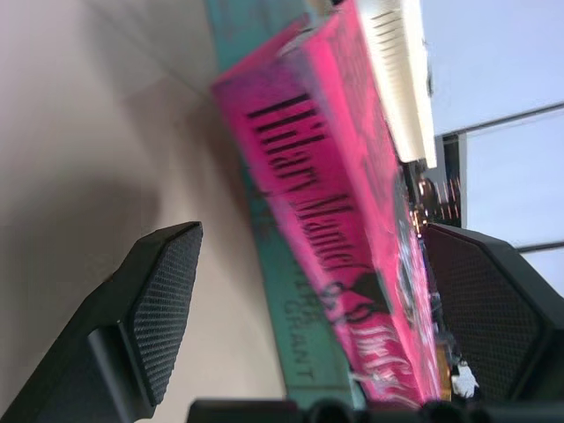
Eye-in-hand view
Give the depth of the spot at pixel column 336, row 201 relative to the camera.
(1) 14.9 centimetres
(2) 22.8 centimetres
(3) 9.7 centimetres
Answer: (3)
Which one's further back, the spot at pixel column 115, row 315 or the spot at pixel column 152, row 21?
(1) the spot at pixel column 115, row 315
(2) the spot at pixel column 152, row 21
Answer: (2)
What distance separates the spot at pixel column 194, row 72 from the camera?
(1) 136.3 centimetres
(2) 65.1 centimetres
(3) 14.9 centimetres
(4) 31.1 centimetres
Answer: (3)
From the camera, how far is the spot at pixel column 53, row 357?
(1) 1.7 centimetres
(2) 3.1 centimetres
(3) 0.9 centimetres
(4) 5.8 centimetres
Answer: (4)
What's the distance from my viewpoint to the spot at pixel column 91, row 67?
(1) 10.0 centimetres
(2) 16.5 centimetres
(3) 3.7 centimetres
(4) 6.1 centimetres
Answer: (1)
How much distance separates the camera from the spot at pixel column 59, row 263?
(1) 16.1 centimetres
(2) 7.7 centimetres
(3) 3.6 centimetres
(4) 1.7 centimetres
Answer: (2)
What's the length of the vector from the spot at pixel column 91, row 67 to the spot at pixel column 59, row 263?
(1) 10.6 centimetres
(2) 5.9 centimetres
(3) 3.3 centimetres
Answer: (2)
